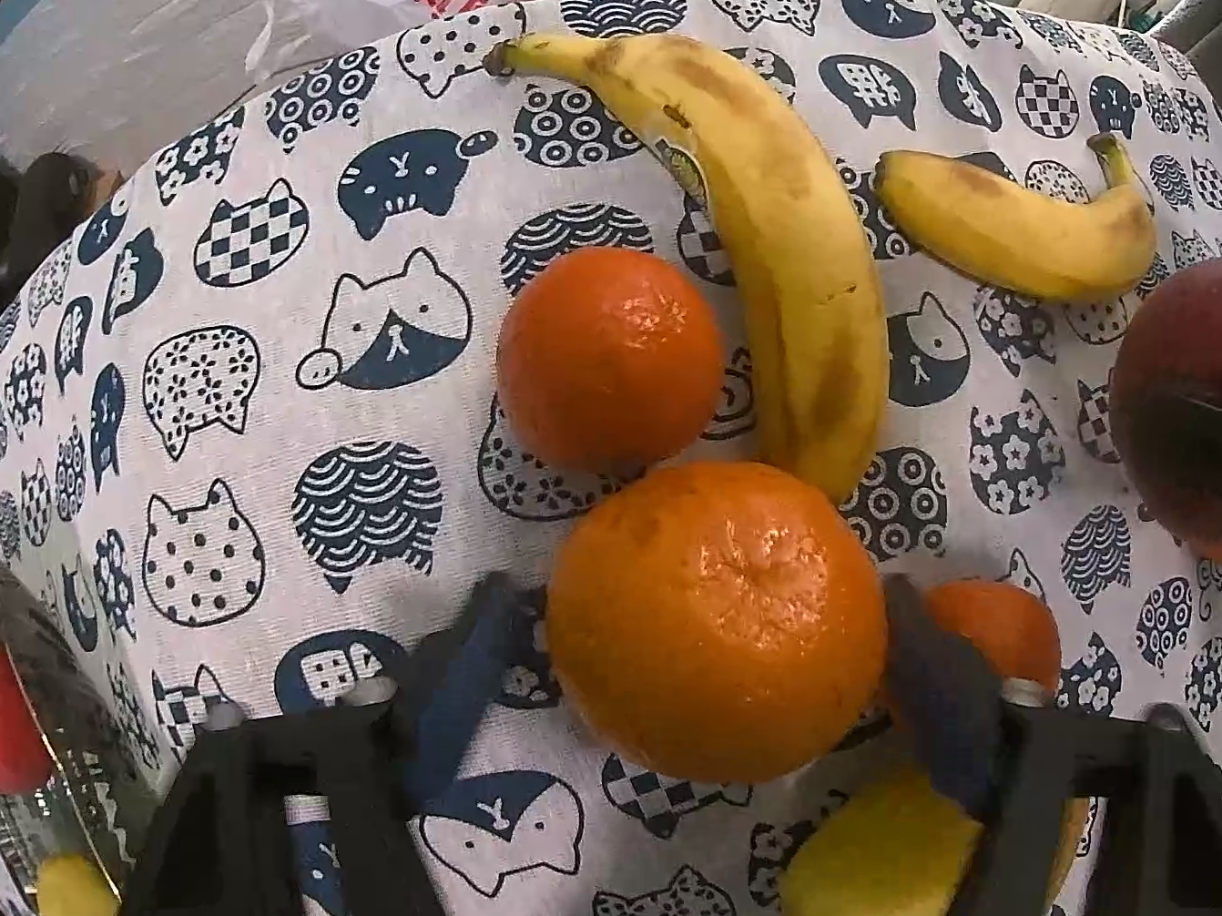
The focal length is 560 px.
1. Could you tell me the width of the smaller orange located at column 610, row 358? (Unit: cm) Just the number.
4.6
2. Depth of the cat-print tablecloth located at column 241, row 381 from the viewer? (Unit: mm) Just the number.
112
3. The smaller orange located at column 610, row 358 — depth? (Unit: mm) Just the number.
100
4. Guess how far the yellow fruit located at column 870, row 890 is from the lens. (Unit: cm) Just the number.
8.3
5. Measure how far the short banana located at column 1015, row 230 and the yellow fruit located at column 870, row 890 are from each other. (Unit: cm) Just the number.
17.4
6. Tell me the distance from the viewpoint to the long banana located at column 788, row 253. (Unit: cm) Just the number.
12.1
